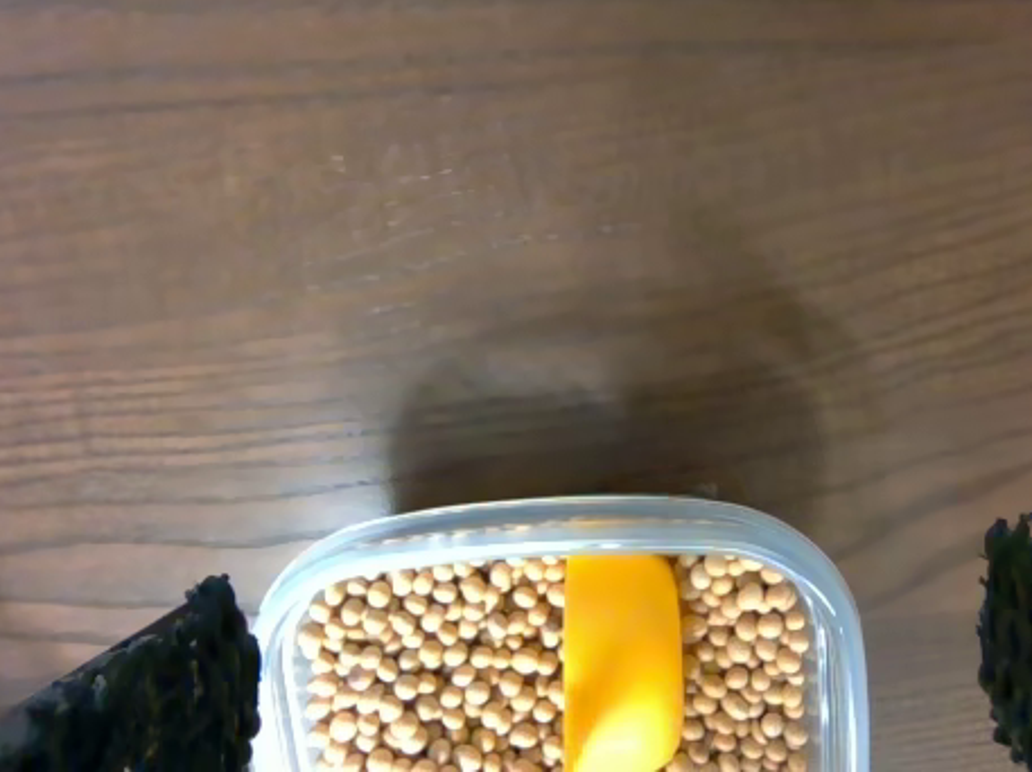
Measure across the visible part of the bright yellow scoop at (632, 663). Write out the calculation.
True size ≈ 3.0 cm
Edges: (565, 663), (680, 663)
Apparent size = 680 − 565 = 115 px
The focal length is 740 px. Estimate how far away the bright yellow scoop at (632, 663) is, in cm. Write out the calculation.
Distance from the camera = focal length × true size ÷ apparent size = 740 × 3.0 ÷ 115 = 19.3 cm
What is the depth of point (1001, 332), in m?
0.244
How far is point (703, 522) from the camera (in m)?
0.184
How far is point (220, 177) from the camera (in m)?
0.240
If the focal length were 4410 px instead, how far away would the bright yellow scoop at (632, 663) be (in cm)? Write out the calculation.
Distance from the camera = focal length × true size ÷ apparent size = 4410 × 3.0 ÷ 115 = 115.0 cm
